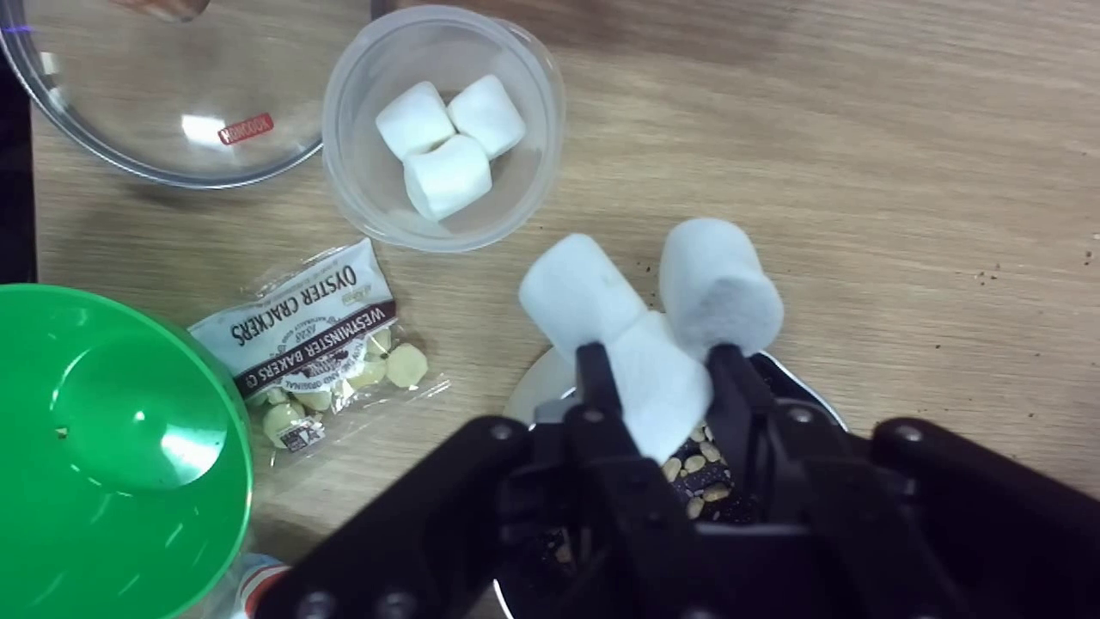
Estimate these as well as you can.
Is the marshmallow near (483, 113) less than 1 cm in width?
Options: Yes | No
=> No
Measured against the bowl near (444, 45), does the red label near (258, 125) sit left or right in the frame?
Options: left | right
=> left
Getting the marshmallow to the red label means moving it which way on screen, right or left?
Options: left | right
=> left
